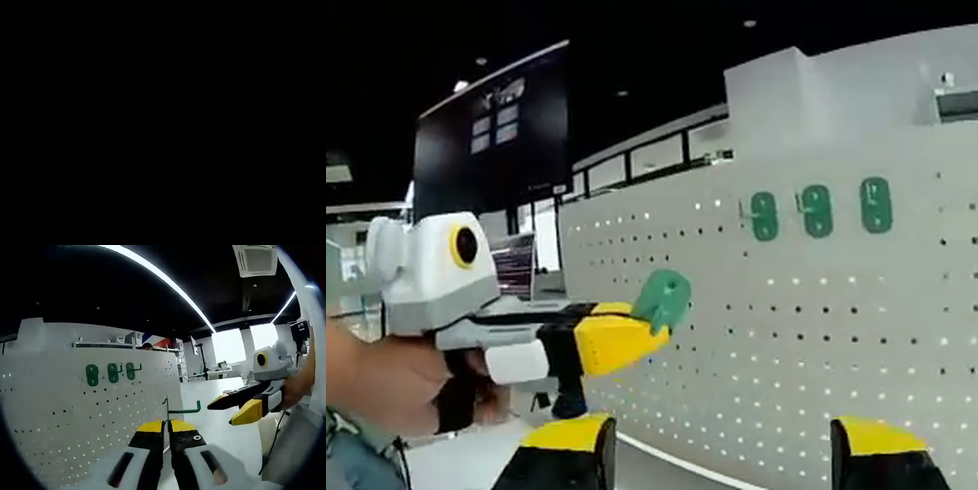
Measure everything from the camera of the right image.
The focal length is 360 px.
Prompt: depth of the point at x=958, y=146
[cm] Format: JSON
Response: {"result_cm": 18.9}

Prompt: Next, the distance between the point at x=877, y=262 and the point at x=413, y=310. [cm] Format: JSON
Response: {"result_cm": 32.2}

Prompt: Please tell me the depth of the point at x=906, y=100 as seen from the camera. [cm] Format: JSON
Response: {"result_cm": 202.5}

Prompt: How far is the point at x=404, y=263 from where the picture was taken in cm? Format: JSON
Response: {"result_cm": 18.0}

Prompt: Tell me how far into the scene the point at x=413, y=310 sits, measured from the camera. [cm] Format: JSON
Response: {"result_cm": 17.4}

Prompt: What depth does the camera see the point at x=683, y=138 at in cm? Format: JSON
Response: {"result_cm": 401.1}

Prompt: What's the depth of the point at x=877, y=262 in this frame in cm? Format: JSON
Response: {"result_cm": 24.5}

